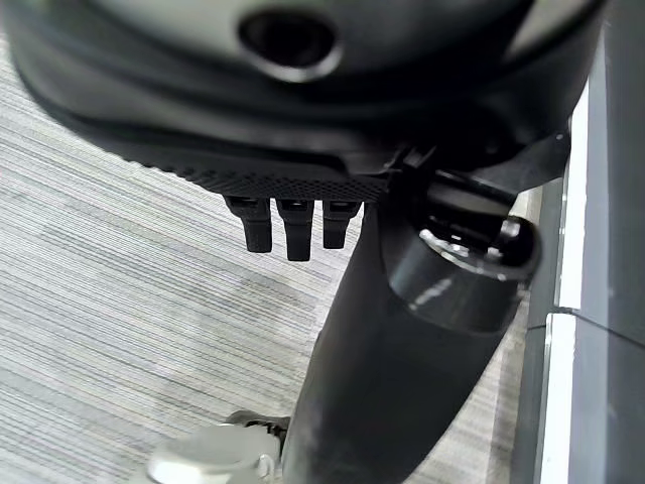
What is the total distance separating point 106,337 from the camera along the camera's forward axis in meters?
0.518

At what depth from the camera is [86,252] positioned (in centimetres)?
54.8

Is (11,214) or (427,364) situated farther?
(11,214)

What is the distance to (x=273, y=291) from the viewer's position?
23.88 inches

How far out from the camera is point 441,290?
2.46 inches

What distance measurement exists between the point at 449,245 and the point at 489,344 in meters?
0.024

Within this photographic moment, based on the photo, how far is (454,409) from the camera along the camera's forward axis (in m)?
0.077

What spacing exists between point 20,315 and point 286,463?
0.630 meters

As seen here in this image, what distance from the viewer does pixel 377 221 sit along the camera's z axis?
0.074m

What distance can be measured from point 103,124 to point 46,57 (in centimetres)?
1.2

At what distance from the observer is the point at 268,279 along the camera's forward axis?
61.1cm

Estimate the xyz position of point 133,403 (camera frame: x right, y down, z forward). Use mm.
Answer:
(-335, 245, 500)

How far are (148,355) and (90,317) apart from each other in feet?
0.388

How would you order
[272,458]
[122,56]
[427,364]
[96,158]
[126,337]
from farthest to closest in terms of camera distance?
[96,158] → [126,337] → [272,458] → [427,364] → [122,56]

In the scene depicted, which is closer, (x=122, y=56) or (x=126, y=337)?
(x=122, y=56)

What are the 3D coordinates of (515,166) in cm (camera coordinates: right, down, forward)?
(4.1, -2.0, 7.0)

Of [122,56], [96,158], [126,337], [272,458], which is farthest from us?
[96,158]

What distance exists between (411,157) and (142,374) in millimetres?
608

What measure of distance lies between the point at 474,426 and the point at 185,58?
0.757 m

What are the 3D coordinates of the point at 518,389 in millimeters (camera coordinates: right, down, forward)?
(395, 296, 669)

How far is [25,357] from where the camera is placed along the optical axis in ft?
1.580

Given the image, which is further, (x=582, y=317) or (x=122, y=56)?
(x=582, y=317)

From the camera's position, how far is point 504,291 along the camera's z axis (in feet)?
0.202
